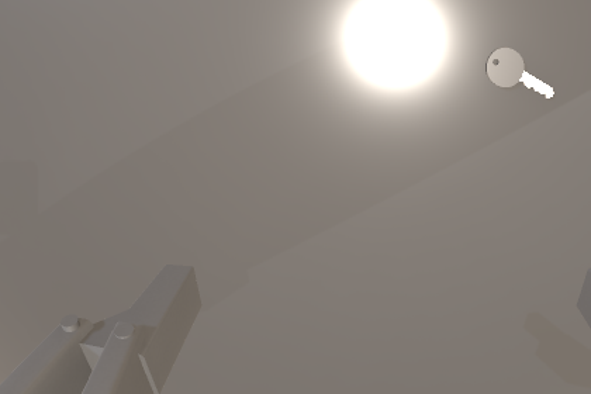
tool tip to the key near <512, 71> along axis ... 16.6 cm
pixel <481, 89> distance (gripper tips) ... 18.2 cm
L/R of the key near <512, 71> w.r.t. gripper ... Right
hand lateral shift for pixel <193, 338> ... Left by 14.6 cm
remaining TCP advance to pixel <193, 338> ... 15.7 cm
